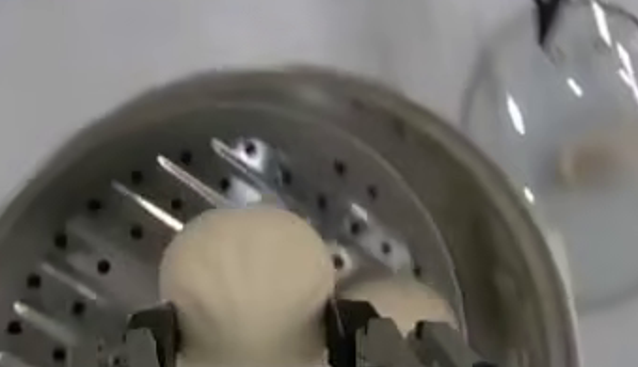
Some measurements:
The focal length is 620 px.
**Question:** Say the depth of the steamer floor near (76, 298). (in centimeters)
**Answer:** about 28.4 cm

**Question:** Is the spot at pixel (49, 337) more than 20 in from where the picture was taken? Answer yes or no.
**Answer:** no

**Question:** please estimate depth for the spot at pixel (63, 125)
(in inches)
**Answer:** about 16.5 in

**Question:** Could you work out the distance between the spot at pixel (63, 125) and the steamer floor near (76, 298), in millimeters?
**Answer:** about 179 mm

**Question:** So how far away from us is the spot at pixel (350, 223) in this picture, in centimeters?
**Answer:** about 34.2 cm

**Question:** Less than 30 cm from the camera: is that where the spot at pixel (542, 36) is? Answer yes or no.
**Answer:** no

